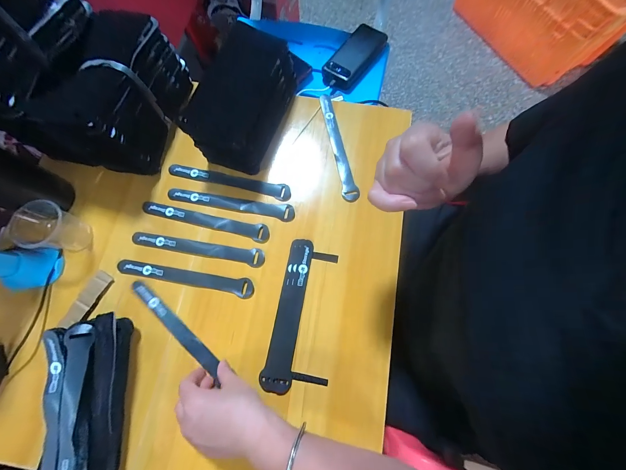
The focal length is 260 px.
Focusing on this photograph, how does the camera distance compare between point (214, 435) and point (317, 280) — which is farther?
point (317, 280)

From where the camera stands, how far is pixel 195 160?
446mm

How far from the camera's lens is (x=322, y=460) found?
253 millimetres

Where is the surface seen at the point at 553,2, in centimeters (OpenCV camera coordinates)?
(125.4, -121.3, 138.2)

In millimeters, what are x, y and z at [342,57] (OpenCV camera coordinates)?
(67, -399, 598)

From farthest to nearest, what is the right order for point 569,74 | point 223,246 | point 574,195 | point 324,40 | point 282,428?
point 569,74
point 324,40
point 223,246
point 282,428
point 574,195

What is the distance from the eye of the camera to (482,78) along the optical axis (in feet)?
4.676

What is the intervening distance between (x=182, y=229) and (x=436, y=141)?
367mm

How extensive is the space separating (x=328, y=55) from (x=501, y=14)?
1803mm

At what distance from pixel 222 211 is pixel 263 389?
0.259 meters

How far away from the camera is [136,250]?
40.5 cm

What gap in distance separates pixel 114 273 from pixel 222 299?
0.563ft

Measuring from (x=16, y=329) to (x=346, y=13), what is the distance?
6.312 feet

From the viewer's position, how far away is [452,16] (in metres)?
1.746

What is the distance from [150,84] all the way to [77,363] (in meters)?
0.392

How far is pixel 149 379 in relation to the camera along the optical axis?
14.03 inches

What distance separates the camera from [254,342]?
363 millimetres

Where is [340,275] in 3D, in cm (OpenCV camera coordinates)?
(4.0, 5.9, 38.4)

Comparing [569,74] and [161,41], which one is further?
[569,74]

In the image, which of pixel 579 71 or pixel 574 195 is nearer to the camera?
pixel 574 195

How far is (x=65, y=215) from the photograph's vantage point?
40.0cm

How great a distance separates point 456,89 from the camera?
1.333m

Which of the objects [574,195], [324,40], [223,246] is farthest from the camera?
[324,40]
